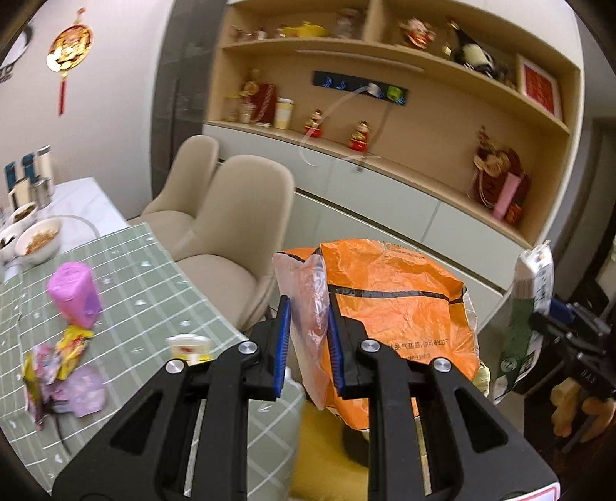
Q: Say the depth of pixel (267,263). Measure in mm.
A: 854
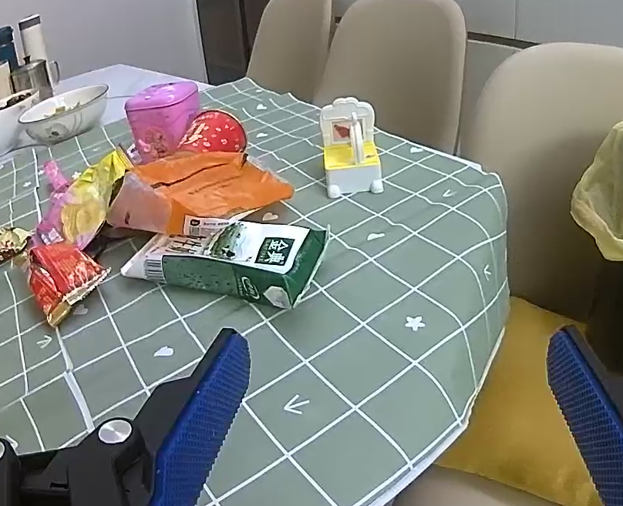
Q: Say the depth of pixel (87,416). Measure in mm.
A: 285
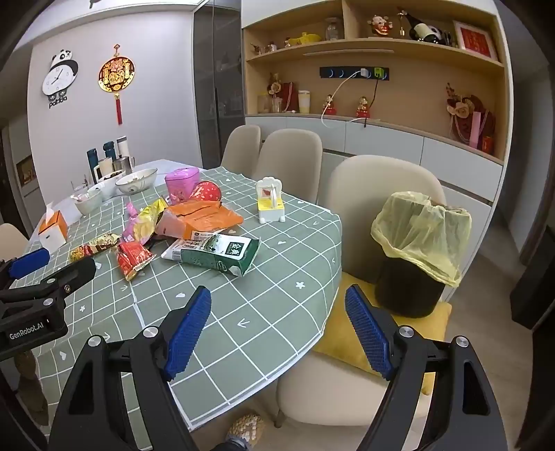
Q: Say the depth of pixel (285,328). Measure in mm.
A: 248
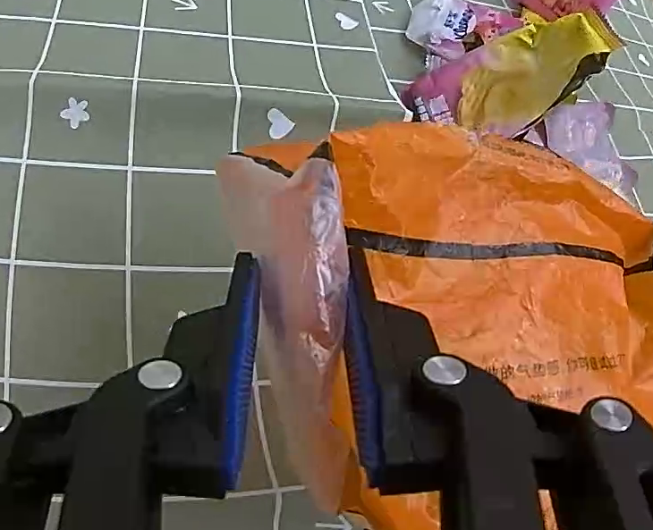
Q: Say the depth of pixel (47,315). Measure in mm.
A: 201
